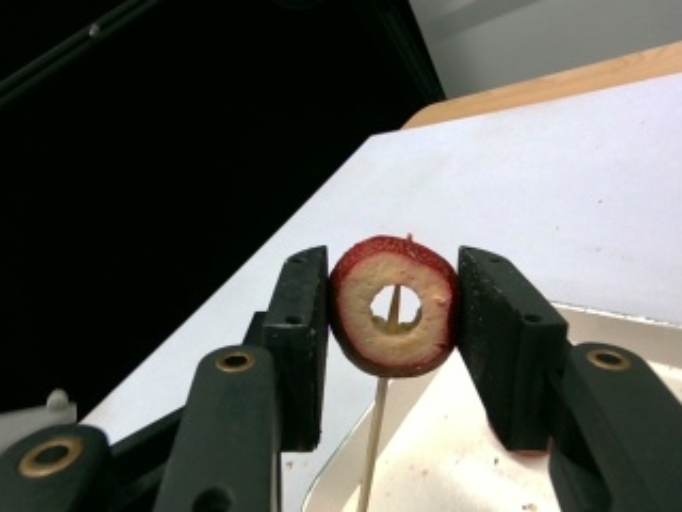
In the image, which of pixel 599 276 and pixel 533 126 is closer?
pixel 599 276

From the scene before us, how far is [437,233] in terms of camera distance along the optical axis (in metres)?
0.345

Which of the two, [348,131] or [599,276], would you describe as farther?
[348,131]

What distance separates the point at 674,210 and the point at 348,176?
1.233ft

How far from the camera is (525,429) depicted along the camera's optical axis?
0.234 feet

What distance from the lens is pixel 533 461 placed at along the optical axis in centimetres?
17.5

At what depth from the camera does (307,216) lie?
538 millimetres

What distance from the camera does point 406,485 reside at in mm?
202

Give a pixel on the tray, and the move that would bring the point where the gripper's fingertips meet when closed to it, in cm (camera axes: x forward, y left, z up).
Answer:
(648, 329), offset (6.1, -10.6, -2.2)

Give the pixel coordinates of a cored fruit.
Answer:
(393,308)

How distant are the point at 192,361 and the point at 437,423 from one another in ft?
0.916

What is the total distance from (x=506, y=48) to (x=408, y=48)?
348 mm

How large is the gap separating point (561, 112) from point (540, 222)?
0.141 meters

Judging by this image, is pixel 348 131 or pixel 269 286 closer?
pixel 269 286

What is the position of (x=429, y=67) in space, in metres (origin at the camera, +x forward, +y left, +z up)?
(1.488, -0.287, 0.610)

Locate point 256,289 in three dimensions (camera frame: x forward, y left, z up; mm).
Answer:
(469, 84, -33)

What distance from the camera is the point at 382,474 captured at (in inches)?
8.40

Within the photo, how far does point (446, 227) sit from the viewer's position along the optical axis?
34.5 cm

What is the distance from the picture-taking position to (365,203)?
46.8 cm
